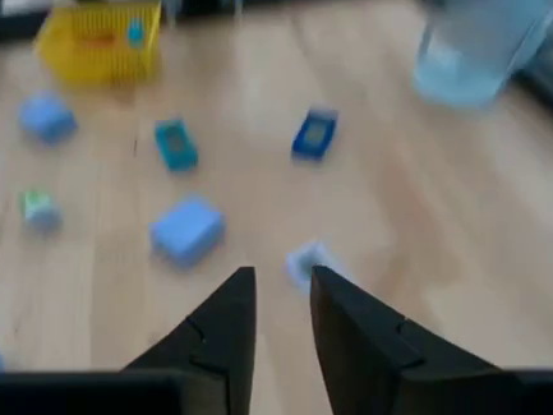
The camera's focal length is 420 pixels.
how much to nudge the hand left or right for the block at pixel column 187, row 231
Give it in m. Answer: left 0.066 m
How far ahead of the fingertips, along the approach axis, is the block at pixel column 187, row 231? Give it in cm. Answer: approximately 24.4 cm
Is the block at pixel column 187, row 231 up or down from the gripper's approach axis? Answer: down
